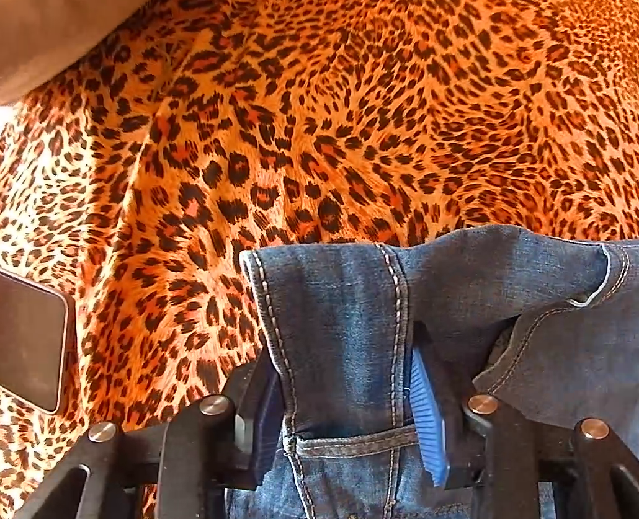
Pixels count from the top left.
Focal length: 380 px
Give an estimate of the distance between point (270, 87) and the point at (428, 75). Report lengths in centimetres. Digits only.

9.7

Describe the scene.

A black gripper with blue pads is positioned around part of a blue denim garment. The garment lies on an orange and black leopard-print fabric. A phone-like object with a dark screen is at the left edge, and a bit of what looks like bare skin shows in the top left corner.

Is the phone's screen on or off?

It looks off.

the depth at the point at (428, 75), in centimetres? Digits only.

21.0

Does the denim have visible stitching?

Yes, it does.

